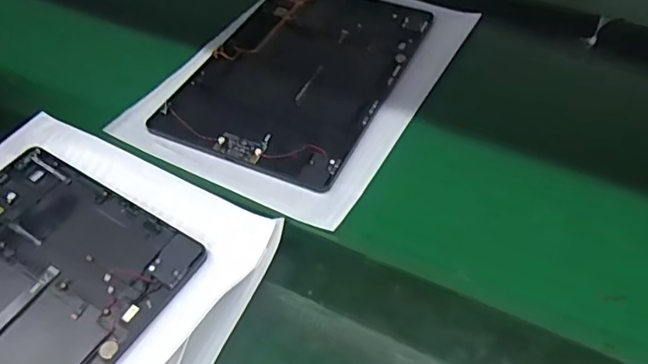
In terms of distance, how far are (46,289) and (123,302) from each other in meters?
0.046

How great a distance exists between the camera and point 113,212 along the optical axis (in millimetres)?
341

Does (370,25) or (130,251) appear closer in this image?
(130,251)

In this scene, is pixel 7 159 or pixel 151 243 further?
pixel 7 159

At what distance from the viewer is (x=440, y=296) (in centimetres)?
31.8

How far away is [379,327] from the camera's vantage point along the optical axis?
1.015ft

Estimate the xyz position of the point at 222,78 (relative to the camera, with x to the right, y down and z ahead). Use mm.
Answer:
(-84, -85, 453)

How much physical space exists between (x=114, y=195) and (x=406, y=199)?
190 mm

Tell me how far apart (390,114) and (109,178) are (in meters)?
0.208

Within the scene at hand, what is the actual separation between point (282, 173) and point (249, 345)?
12.7 cm

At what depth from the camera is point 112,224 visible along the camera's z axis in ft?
1.099

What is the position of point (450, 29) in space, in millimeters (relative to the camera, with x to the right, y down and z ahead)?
(113, -136, 490)

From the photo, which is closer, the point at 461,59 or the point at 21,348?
the point at 21,348

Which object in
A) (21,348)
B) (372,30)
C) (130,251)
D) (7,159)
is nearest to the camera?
(21,348)

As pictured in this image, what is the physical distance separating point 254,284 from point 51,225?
13.7 centimetres

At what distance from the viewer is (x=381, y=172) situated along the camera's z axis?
38.4cm

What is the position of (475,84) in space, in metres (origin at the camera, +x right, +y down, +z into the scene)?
(0.145, -0.092, 0.518)

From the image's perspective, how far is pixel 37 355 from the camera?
286 millimetres

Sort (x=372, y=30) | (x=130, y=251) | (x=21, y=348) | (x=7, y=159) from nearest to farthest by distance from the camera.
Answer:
(x=21, y=348), (x=130, y=251), (x=7, y=159), (x=372, y=30)

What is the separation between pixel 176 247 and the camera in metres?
0.321

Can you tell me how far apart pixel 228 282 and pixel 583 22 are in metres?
0.405

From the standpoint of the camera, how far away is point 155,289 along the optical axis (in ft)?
1.011

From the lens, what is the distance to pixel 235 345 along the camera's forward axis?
303 mm
